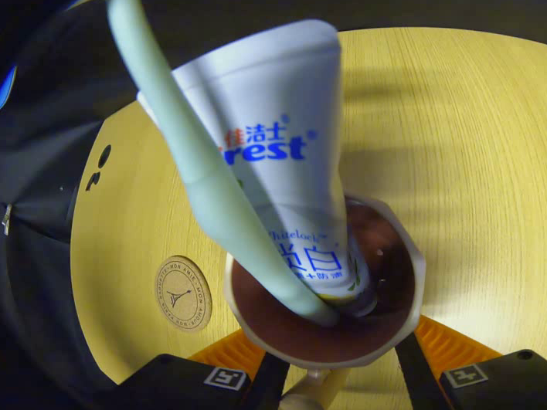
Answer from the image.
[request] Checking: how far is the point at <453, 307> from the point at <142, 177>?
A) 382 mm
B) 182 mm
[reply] A) 382 mm
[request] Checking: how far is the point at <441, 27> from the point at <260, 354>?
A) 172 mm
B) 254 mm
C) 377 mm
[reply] C) 377 mm
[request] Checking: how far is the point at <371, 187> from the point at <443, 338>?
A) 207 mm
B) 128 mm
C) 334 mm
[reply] B) 128 mm
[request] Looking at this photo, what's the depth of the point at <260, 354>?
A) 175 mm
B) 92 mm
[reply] B) 92 mm
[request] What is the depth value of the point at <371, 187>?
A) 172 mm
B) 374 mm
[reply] A) 172 mm
